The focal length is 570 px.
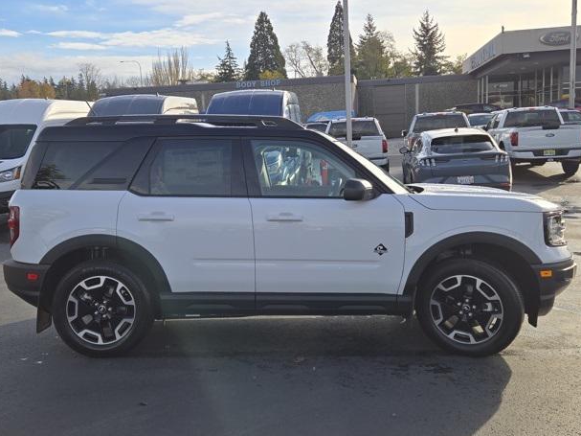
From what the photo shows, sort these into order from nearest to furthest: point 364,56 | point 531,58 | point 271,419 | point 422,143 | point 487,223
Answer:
1. point 271,419
2. point 487,223
3. point 422,143
4. point 531,58
5. point 364,56

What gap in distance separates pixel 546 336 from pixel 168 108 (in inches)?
458

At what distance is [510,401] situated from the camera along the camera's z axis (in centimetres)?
387

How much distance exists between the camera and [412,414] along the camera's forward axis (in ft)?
12.2

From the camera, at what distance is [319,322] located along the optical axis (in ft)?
18.4

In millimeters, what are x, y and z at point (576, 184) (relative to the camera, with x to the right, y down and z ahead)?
(7275, -853, 14585)

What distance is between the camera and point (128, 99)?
14.1 m

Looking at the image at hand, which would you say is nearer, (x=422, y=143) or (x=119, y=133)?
(x=119, y=133)

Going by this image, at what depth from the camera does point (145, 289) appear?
4.65 m

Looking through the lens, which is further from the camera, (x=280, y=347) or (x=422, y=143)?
(x=422, y=143)

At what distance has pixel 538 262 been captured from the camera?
4466mm

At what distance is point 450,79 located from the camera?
1734 inches

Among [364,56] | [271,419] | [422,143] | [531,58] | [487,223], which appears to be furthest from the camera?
[364,56]

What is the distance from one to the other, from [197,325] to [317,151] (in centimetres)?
216

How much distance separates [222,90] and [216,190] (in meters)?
36.9

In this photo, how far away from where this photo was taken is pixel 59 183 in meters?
4.73

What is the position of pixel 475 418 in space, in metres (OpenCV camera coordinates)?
(1.17, 1.27, 3.65)

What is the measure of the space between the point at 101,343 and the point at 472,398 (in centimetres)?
292

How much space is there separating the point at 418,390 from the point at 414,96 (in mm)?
41716

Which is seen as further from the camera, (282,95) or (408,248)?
(282,95)

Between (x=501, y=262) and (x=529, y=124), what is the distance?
12323 millimetres

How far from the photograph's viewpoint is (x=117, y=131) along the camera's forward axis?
4.77m

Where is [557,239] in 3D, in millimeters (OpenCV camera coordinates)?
(2136, 168, 4592)
